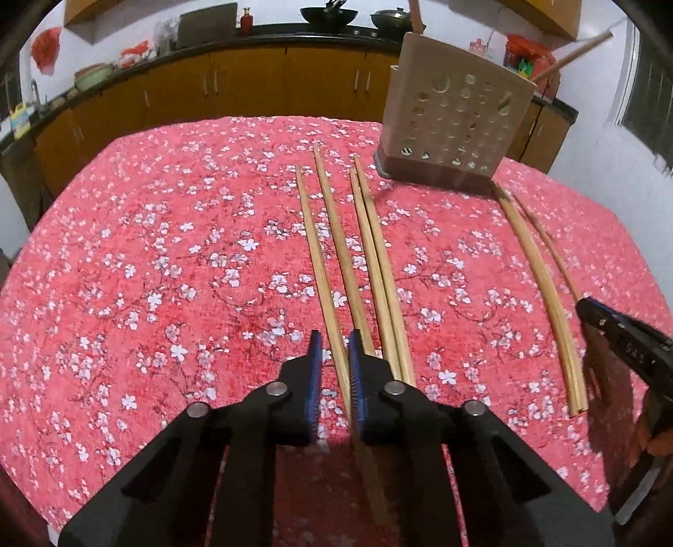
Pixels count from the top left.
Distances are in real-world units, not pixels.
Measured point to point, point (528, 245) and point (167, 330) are 294 mm apart.
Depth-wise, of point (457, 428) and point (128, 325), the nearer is point (457, 428).
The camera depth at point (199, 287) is 140 mm.
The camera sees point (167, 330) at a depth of 121 mm.
